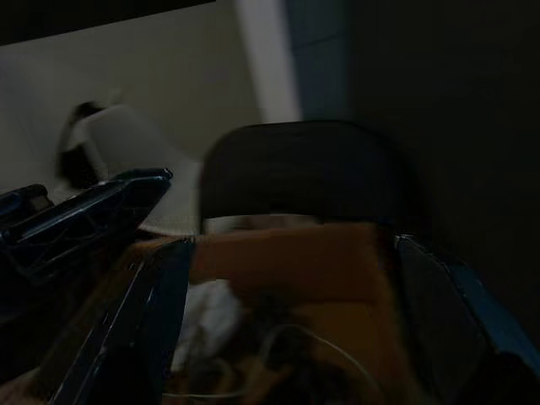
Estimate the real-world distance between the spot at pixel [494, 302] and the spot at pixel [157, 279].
76 mm
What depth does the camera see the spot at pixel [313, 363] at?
524 mm
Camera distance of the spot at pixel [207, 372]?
538 mm
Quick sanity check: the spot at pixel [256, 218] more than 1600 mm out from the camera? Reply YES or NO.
NO
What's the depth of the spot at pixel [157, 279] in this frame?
82 mm
